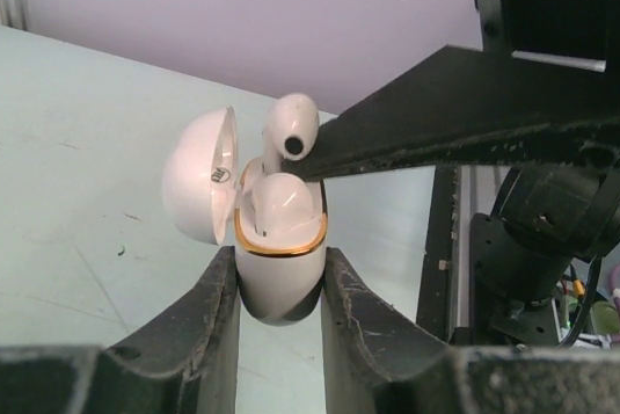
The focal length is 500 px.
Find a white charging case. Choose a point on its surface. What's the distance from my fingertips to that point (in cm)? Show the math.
Where the fingertips would meet: pixel (286, 256), depth ~ 14.9 cm
White charging case: pixel (271, 204), depth ~ 11.4 cm
Forward = object depth - fingertip depth = 11.4 - 14.9 = -3.5 cm
Right of the fingertips ~ -0.3 cm
Down from the fingertips ~ -1.6 cm
Total distance = sqrt(forward**2 + right**2 + down**2) = sqrt((-3.5)**2 + (-0.3)**2 + (-1.6)**2) = 3.9 cm
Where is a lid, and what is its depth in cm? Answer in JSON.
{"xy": [199, 167], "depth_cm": 11.1}
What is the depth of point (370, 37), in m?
0.68
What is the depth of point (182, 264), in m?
0.42
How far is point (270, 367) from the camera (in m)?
0.35
